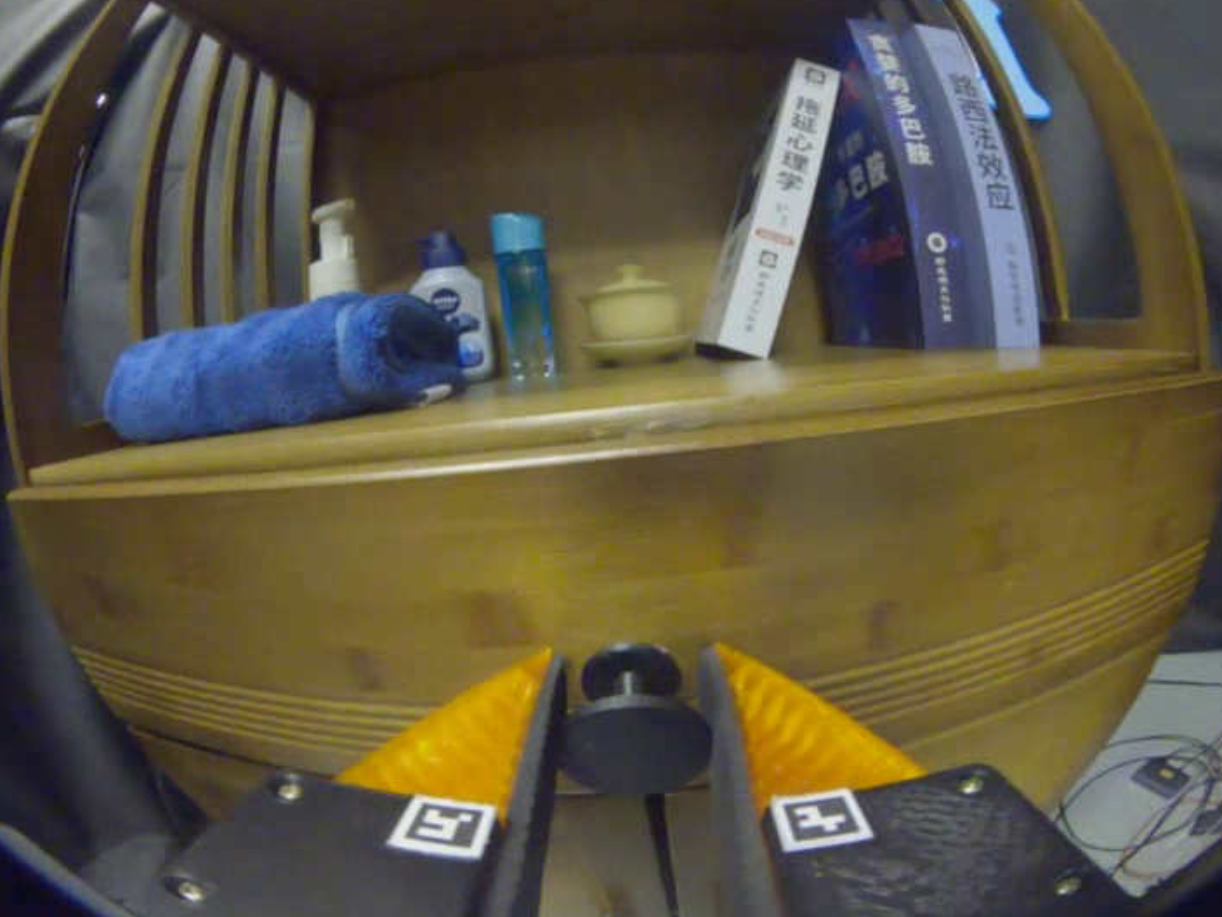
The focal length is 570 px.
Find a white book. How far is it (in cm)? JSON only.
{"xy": [771, 211], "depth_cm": 32.1}
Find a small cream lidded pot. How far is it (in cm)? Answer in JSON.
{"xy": [632, 311], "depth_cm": 38.4}
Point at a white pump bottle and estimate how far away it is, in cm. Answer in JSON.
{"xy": [334, 252], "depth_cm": 38.8}
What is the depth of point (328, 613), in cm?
14.1
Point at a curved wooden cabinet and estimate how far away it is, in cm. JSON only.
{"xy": [624, 558], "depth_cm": 14.2}
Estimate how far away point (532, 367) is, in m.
0.422
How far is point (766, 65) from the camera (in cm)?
45.3
